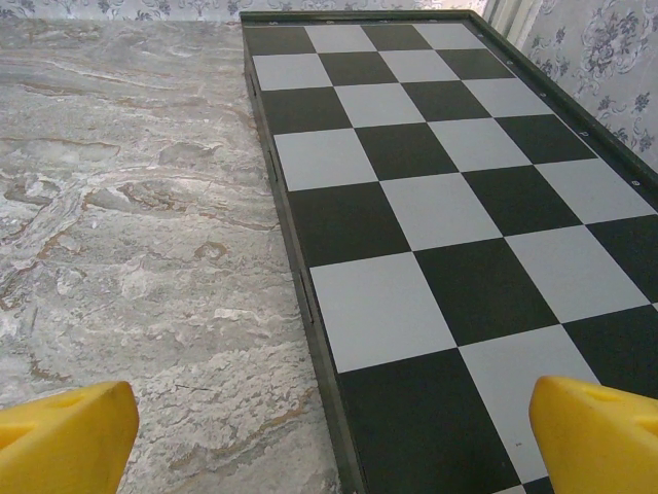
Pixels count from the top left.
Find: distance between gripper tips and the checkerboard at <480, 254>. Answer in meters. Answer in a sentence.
The distance from the fingertips to the checkerboard at <480, 254> is 0.089m.
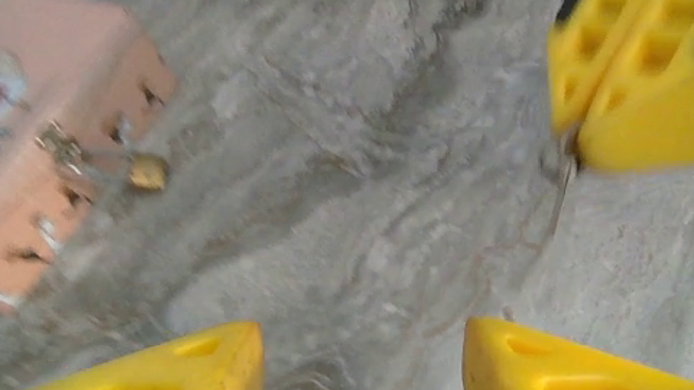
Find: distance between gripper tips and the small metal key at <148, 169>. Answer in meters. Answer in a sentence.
The distance from the fingertips to the small metal key at <148, 169> is 0.388m.
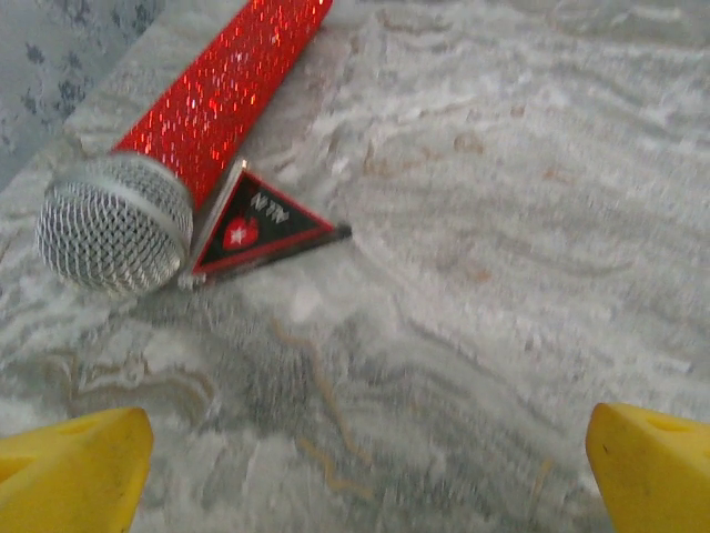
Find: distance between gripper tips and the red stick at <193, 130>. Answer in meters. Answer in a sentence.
The distance from the fingertips to the red stick at <193, 130> is 0.143m.
